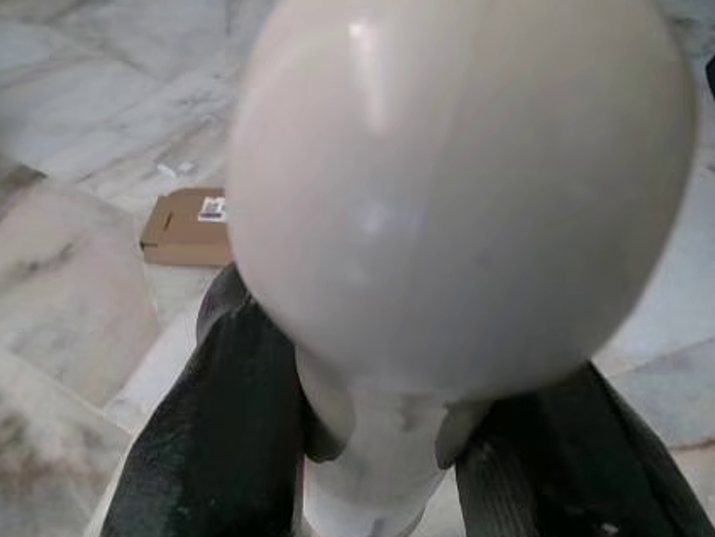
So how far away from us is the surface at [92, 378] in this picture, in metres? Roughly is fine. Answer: 0.98m
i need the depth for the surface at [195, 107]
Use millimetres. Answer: 1417mm
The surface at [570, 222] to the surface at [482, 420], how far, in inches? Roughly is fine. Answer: 1in
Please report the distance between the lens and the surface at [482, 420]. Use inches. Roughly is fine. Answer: 3in
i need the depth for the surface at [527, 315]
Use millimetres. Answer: 72mm
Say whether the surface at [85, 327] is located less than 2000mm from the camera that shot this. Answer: Yes
